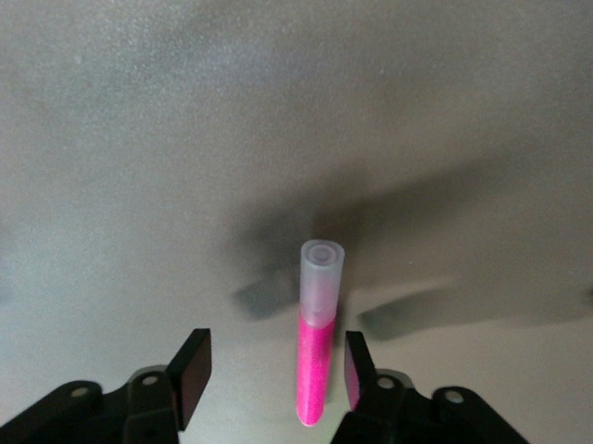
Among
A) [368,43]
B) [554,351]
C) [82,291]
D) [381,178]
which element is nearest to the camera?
[368,43]

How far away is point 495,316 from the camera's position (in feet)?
0.453

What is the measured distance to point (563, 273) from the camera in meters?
0.119

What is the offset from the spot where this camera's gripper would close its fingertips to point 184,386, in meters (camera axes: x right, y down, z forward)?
(-0.029, -0.006, -0.040)

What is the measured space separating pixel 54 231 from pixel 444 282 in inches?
6.61

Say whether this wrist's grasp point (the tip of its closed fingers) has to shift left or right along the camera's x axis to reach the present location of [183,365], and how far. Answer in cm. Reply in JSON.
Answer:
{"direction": "left", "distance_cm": 3.0}

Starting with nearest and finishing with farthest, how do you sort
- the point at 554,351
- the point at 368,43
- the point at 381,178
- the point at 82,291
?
the point at 368,43 → the point at 381,178 → the point at 554,351 → the point at 82,291

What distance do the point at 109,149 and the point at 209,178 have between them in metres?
0.037

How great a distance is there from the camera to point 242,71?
99 millimetres

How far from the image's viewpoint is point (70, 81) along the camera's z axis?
112mm

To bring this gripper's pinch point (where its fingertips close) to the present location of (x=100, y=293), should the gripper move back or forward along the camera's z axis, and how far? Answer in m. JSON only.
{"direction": "forward", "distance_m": 0.021}

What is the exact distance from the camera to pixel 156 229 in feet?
0.480

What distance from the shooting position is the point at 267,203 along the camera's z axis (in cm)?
12.6

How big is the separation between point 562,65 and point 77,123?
14.2 centimetres

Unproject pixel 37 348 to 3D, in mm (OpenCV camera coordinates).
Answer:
(-180, 84, 245)

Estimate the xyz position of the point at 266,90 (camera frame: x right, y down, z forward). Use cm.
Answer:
(-0.9, -3.8, 10.1)

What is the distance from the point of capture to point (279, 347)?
0.598 ft

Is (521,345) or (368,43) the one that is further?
(521,345)

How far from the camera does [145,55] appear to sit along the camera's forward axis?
0.102 meters

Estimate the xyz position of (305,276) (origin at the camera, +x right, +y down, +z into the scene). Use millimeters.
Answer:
(2, 18, 132)

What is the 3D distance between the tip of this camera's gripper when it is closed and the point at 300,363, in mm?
13

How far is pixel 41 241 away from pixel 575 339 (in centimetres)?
23.2

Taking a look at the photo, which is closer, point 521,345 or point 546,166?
point 546,166

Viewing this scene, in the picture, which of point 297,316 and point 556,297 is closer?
point 556,297

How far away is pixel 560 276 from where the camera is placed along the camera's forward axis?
0.120m

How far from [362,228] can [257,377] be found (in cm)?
12.9

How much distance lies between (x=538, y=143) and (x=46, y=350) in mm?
300
